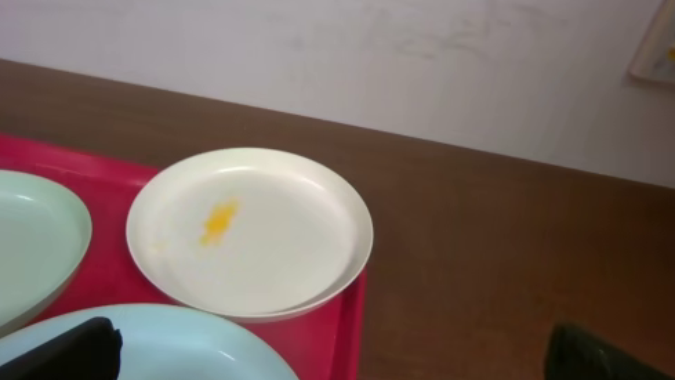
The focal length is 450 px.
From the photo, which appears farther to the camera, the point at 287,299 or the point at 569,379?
the point at 287,299

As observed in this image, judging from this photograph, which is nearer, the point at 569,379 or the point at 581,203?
the point at 569,379

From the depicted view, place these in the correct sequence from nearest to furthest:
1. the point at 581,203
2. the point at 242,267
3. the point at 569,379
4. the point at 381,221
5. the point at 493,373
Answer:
the point at 569,379, the point at 493,373, the point at 242,267, the point at 381,221, the point at 581,203

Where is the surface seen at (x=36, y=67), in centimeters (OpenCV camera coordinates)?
(-41.5, -17.0, 60.2)

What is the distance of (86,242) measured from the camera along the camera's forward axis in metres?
0.317

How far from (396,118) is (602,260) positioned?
299mm

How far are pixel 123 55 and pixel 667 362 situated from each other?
672mm

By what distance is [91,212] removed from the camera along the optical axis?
1.198 feet

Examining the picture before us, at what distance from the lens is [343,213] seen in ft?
1.285

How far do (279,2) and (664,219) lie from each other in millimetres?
543

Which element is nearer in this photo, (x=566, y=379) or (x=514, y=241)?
(x=566, y=379)

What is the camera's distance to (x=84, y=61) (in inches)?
23.73

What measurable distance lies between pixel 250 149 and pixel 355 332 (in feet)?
0.673

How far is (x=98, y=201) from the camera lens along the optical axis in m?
0.379

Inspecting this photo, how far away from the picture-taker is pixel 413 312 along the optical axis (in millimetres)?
338

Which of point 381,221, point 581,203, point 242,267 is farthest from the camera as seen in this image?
point 581,203

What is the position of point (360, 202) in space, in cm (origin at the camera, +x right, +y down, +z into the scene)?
(2.0, 1.0, 38.8)

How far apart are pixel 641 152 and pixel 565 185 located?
0.133 m

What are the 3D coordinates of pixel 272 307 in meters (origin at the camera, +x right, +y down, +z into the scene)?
(-0.045, 0.081, 0.311)

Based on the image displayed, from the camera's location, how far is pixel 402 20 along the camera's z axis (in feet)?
1.798

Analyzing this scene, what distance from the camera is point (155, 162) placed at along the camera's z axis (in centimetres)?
45.1

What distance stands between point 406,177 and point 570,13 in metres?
0.280

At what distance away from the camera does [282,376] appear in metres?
0.248
